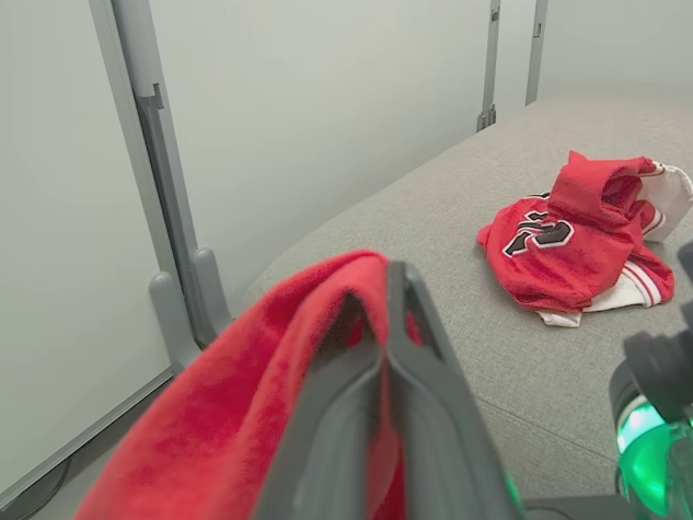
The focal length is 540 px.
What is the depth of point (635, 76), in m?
1.34
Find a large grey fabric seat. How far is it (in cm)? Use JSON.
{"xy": [535, 366], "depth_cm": 44.0}
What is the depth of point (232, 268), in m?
0.92
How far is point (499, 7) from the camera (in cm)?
147.8
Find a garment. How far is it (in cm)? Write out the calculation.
Location: (575, 265)
Edges: (579, 322), (590, 160)
Span in pixels = √((590 − 579)² + (322 − 160)²) = 162 px
Actual span ≈ 14.5 cm
Depth = focal length × actual span / span in pixels = 540 × 14.5 / 162 = 48.3 cm
